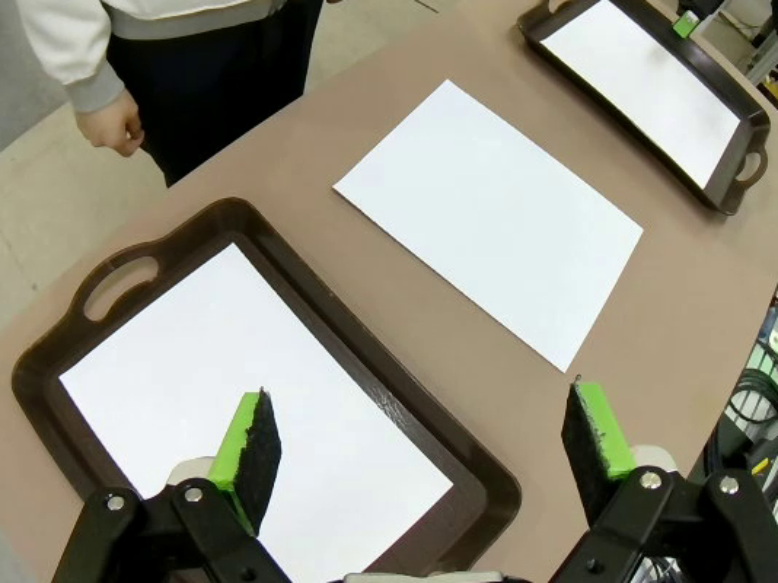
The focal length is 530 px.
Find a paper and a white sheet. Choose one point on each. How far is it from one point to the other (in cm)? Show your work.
Paper: at (497, 217), depth ≈ 55.3 cm
White sheet: at (614, 54), depth ≈ 70.3 cm
Offset in the image plane ≈ 32.5 cm
Depth offset = 70.3 - 55.3 = 15.0 cm
Total distance = √(offset in the image plane² + depth offset²) = √(32.5² + 15.0²) = 35.8 cm
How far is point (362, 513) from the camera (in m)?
0.403
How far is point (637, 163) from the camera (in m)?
0.630
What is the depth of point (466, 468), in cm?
43.6
